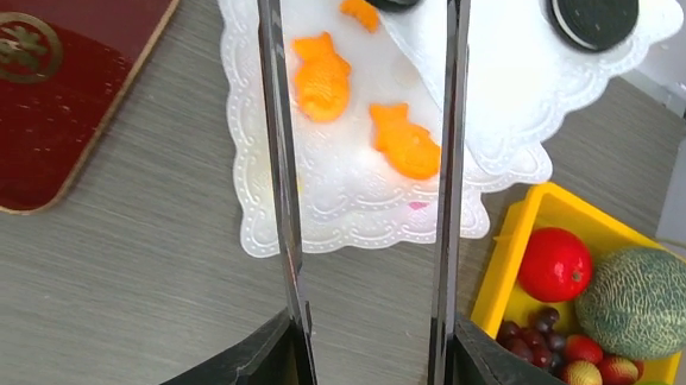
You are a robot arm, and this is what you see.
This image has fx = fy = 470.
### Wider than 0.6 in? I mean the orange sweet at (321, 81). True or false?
True.

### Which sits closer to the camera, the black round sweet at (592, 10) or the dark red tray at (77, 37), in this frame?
black round sweet

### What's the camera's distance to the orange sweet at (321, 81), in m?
0.301

